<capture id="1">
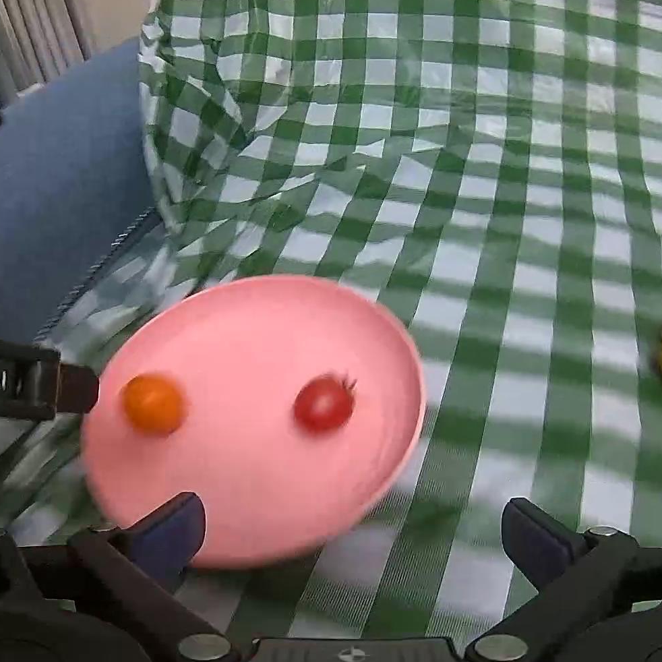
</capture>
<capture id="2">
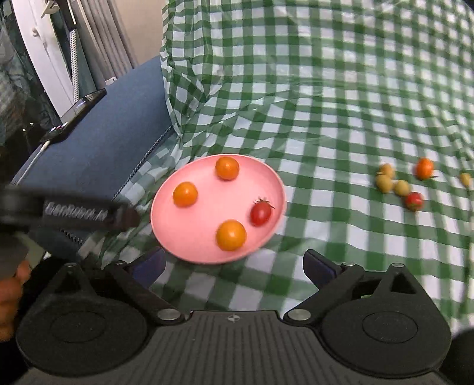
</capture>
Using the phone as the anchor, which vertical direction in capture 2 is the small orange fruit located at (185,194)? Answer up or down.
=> down
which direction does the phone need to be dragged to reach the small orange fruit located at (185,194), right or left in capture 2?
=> right
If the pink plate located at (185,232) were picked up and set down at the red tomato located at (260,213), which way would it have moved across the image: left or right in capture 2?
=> right
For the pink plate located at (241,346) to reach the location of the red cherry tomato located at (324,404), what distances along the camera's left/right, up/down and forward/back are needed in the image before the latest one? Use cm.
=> right 5.7, down 3.5 and back 5.3
